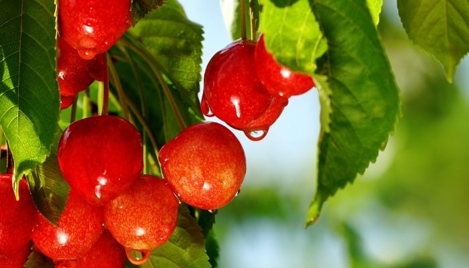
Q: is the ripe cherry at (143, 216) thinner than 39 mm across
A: yes
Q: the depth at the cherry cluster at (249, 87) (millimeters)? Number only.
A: 269
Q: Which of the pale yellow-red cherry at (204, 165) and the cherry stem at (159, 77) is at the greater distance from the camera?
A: cherry stem
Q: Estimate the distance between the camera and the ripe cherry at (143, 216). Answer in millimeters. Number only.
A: 282
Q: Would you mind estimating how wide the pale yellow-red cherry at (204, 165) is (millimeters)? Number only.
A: 22
